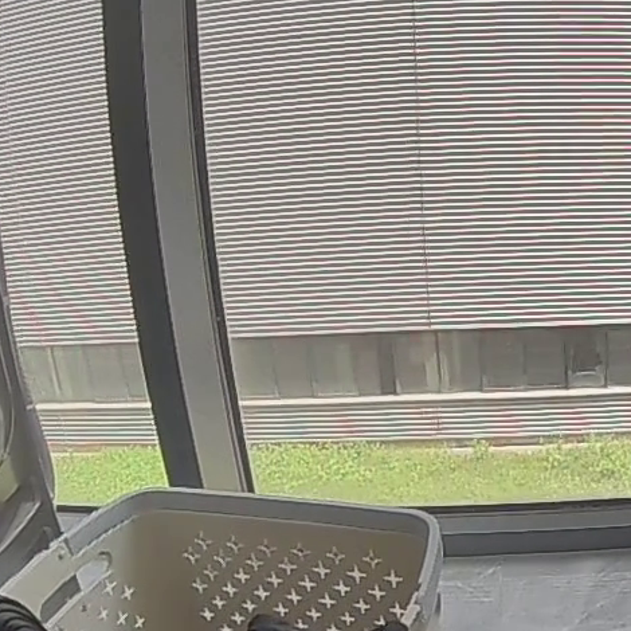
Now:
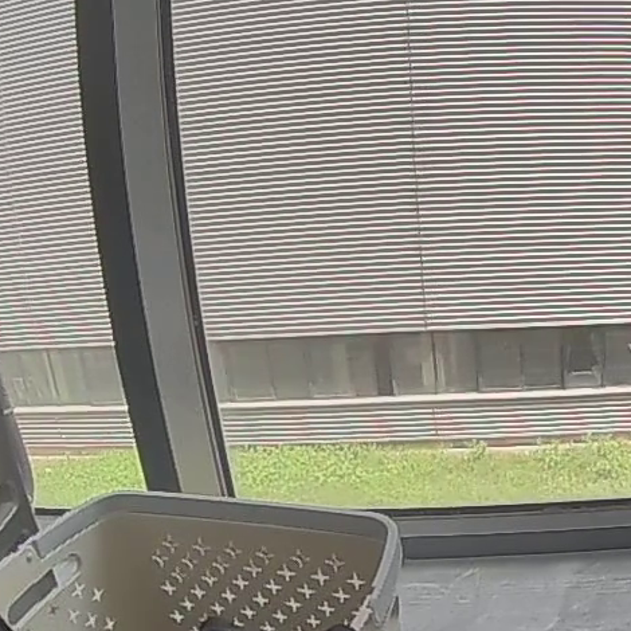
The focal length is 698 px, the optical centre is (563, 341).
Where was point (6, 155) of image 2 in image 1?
[14, 151]
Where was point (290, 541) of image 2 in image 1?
[325, 538]
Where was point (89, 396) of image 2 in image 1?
[93, 394]
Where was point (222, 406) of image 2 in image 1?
[240, 403]
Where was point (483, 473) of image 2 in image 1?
[505, 471]
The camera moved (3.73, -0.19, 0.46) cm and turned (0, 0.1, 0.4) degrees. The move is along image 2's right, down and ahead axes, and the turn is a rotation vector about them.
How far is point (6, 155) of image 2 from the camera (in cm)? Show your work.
Match in image 1: (14, 151)
Lens distortion: too large to triangulate
Depth by eye ~ 96.1 cm
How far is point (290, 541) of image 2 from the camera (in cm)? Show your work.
Match in image 1: (325, 538)
Lens distortion: too large to triangulate
Depth by eye ~ 66.2 cm
